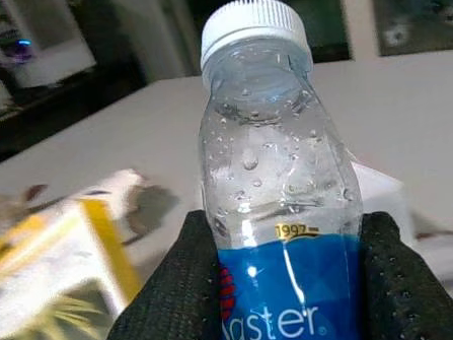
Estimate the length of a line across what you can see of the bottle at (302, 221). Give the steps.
Actual span: about 3.1 cm
Edges: (210, 225), (359, 219)
Apparent span = sqrt((359 - 210)^2 + (225 - 219)^2) = 149 px
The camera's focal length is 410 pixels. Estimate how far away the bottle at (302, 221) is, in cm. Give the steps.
Distance = focal length * actual span / apparent span = 410 * 3.1 / 149 = 8.5 cm
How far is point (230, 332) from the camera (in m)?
0.07
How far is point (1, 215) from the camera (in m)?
0.36
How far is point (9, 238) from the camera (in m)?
0.24
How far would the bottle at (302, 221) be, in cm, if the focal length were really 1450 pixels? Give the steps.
Distance = focal length * actual span / apparent span = 1450 * 3.1 / 149 = 30.2 cm
